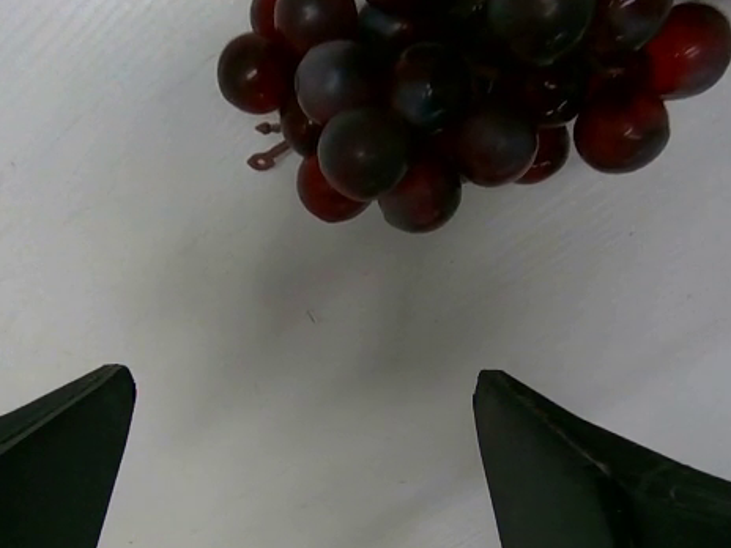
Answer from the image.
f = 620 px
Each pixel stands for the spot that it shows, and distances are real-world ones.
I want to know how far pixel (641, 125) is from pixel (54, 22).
Roughly 163 millimeters in a straight line.
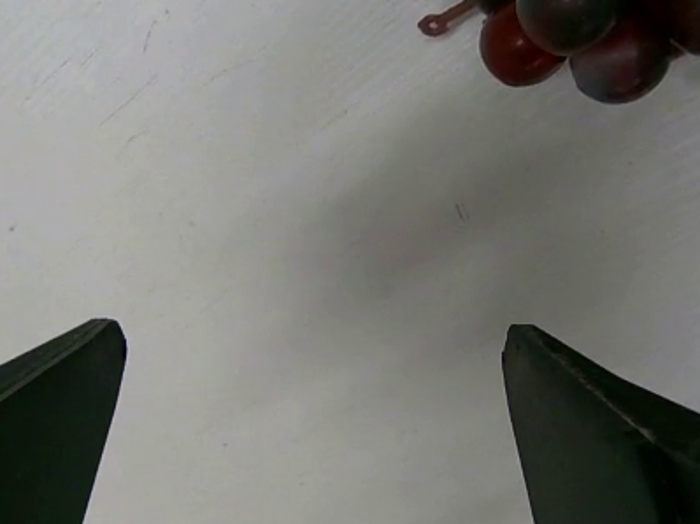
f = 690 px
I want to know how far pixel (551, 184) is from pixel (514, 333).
Roughly 92 millimeters in a straight line.
